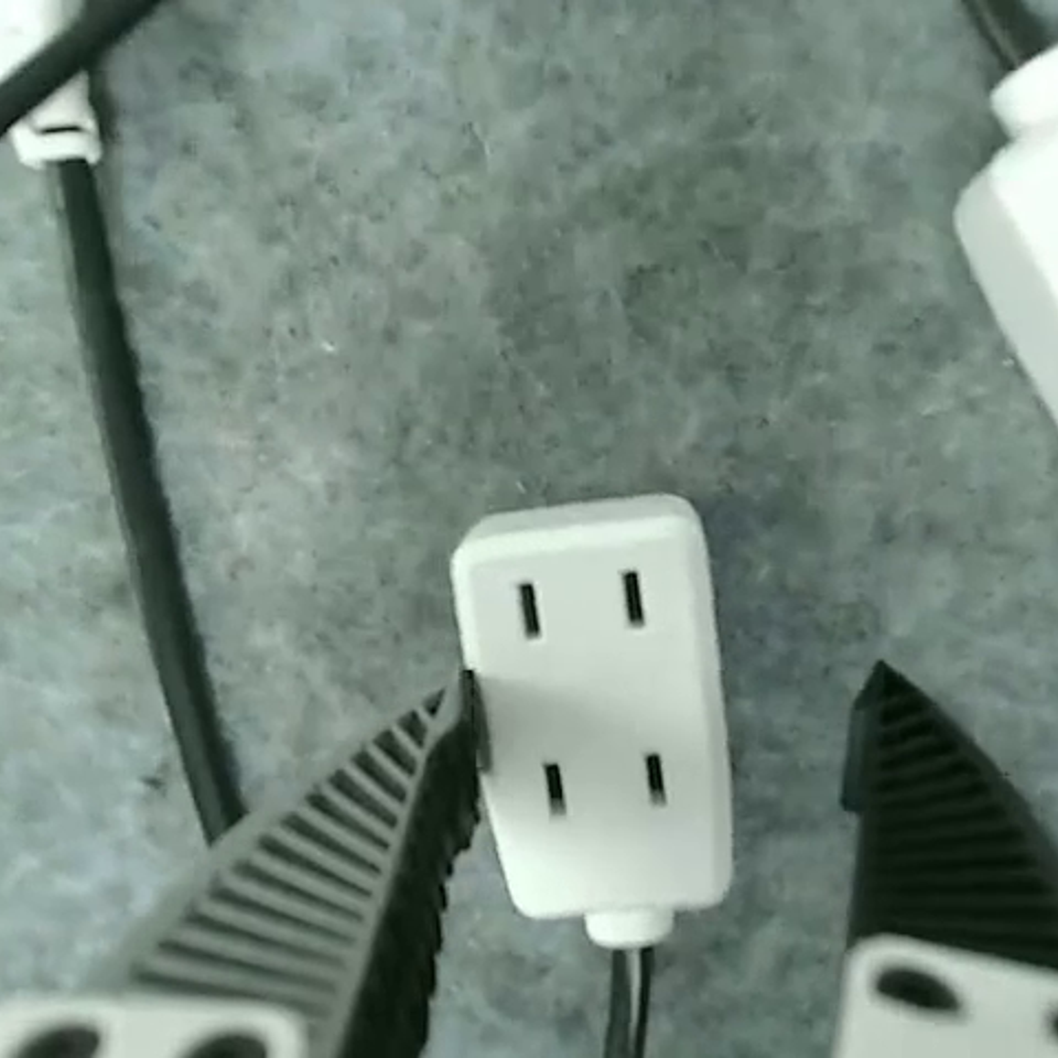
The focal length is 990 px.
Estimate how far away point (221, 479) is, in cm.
13.2
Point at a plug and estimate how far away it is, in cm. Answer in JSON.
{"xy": [585, 600], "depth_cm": 11.2}
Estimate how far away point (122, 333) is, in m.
0.128
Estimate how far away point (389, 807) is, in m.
0.095
